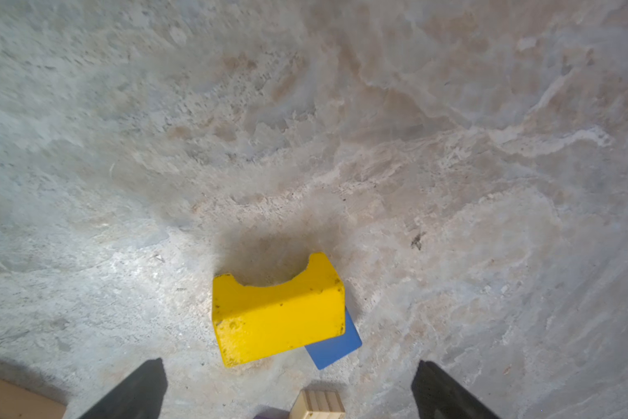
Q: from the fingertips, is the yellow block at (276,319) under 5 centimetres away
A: Yes
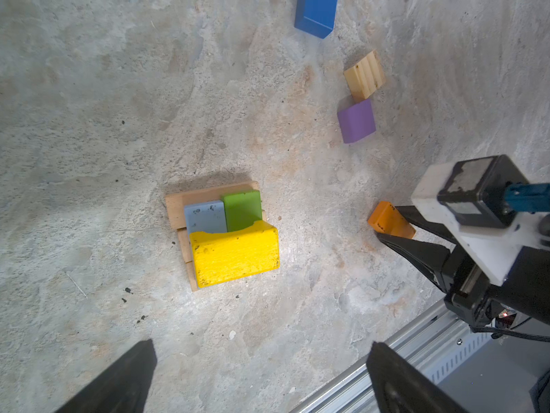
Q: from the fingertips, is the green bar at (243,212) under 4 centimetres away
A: No
